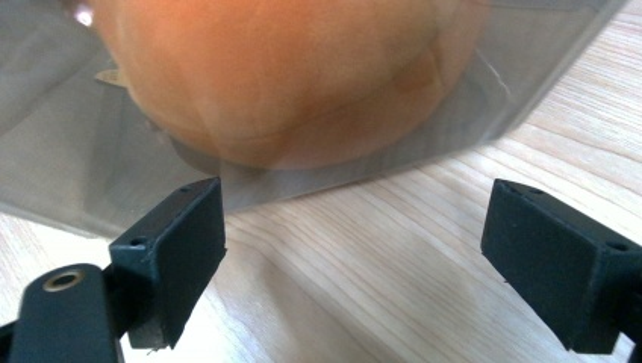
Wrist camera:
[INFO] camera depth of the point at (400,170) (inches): 5
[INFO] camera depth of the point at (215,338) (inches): 4
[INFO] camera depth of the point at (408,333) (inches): 4
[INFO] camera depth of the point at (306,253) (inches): 5
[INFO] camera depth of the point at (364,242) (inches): 5
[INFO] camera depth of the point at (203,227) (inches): 3
